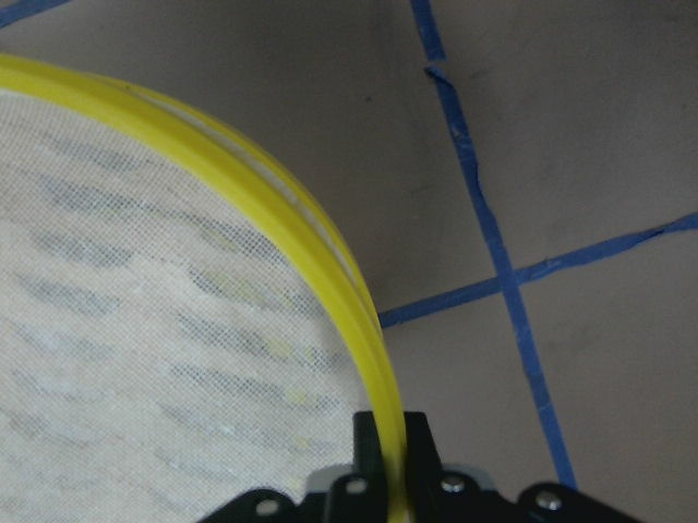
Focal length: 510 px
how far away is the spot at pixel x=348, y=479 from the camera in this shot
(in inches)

It's 4.5 in away.

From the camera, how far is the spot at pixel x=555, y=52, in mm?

About 280 mm.

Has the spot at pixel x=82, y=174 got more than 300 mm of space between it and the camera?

no

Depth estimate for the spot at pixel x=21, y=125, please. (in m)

It's 0.139 m away.

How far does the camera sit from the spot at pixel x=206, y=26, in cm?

Somewhere near 28.3 cm.

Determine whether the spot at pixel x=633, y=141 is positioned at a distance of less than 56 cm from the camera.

yes

